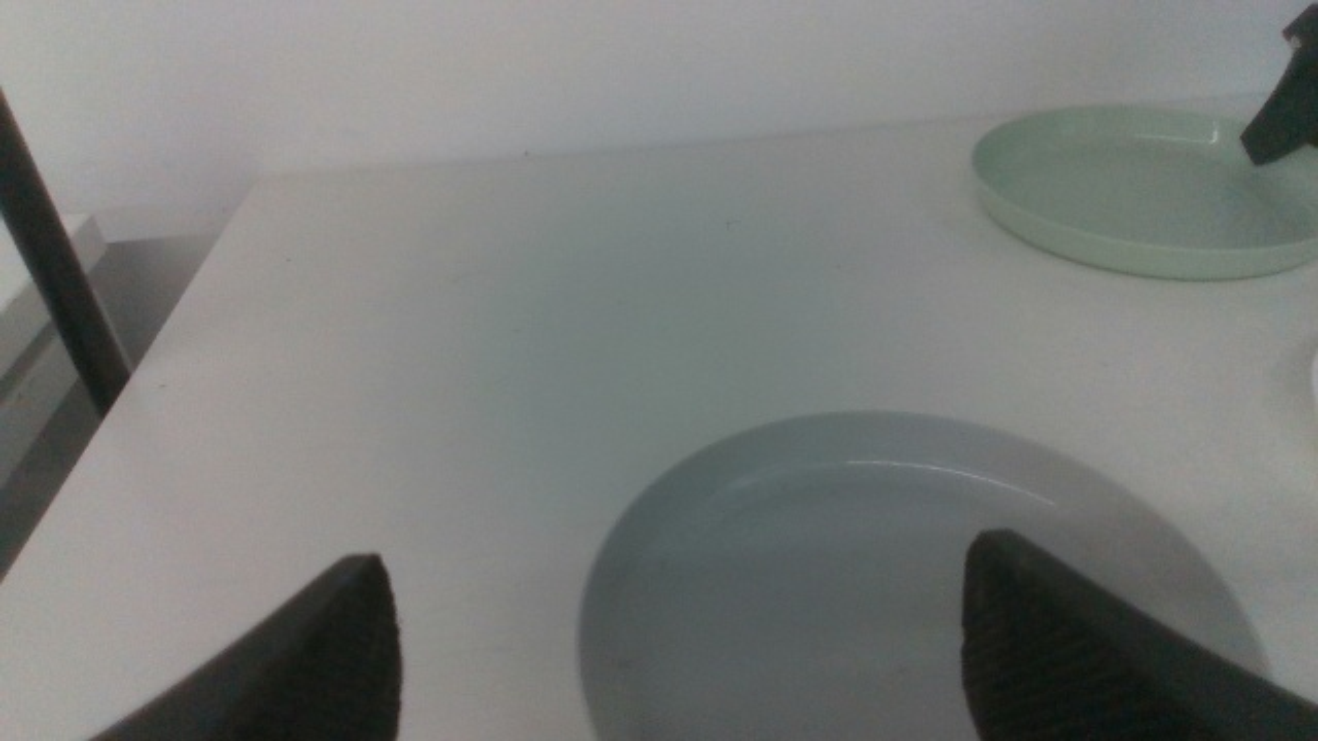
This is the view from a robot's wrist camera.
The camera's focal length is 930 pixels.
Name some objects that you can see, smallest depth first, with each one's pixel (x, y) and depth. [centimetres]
1. gray plate: [793, 579], 29.8 cm
2. light green plate: [1125, 190], 52.3 cm

